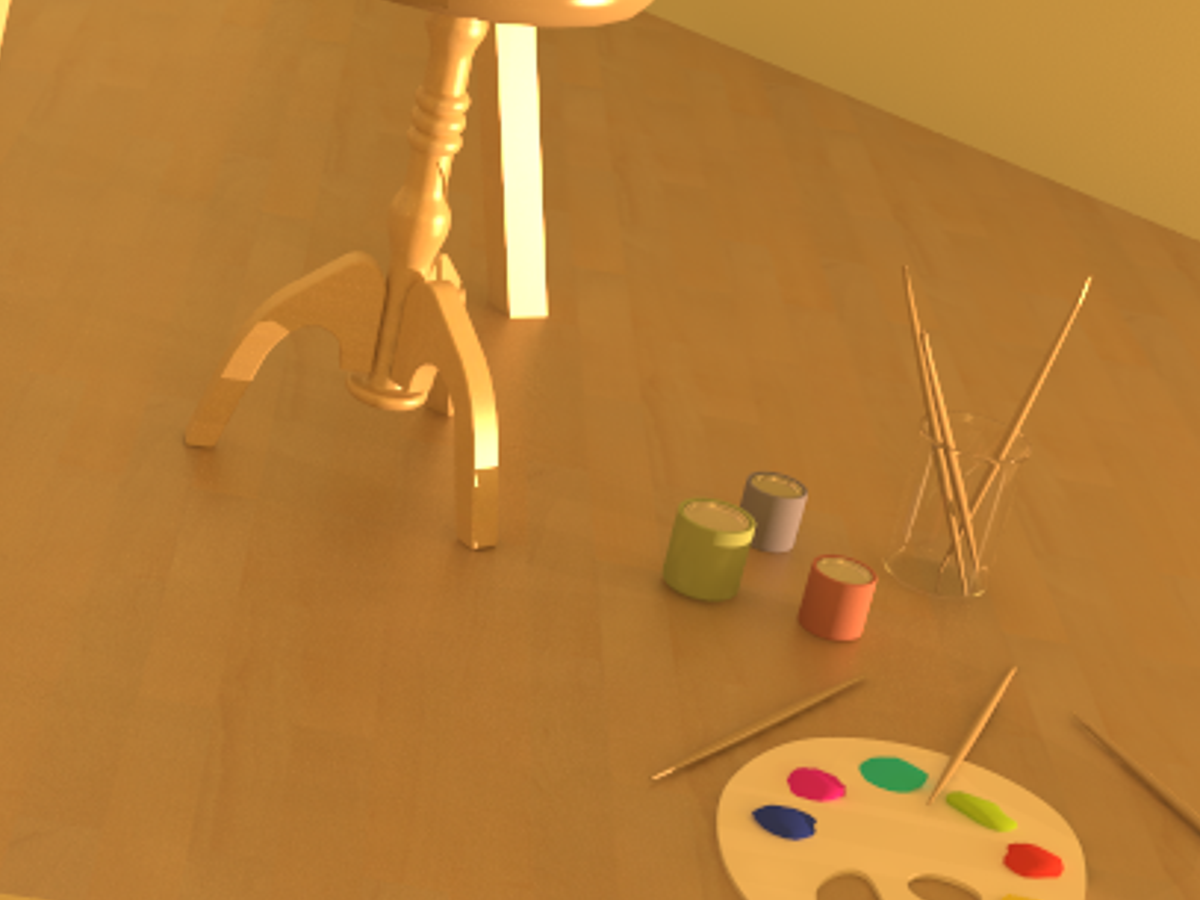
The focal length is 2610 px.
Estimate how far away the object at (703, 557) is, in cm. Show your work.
Opposite edges: (720, 501), (697, 600)
Actual size ≈ 9.5 cm
Size in pixels = sqrt((720 - 697)^2 + (600 - 501)^2) = 102 px
Distance from the camera = focal length * actual size / size in pixels = 2610 * 9.5 / 102 = 243.1 cm
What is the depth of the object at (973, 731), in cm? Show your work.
Opposite edges: (1015, 674), (926, 803)
Actual size ≈ 13.6 cm
Size in pixels = sqrt((1015 - 926)^2 + (803 - 674)^2) = 157 px
Distance from the camera = focal length * actual size / size in pixels = 2610 * 13.6 / 157 = 226.1 cm
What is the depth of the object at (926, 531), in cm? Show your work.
Opposite edges: (979, 437), (926, 595)
Actual size ≈ 16.0 cm
Size in pixels = sqrt((979 - 926)^2 + (595 - 437)^2) = 167 px
Distance from the camera = focal length * actual size / size in pixels = 2610 * 16.0 / 167 = 250.1 cm
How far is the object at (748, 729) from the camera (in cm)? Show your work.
Opposite edges: (651, 779), (862, 678)
Actual size ≈ 20.0 cm
Size in pixels = sqrt((862 - 651)^2 + (779 - 678)^2) = 234 px
Distance from the camera = focal length * actual size / size in pixels = 2610 * 20.0 / 234 = 223.1 cm
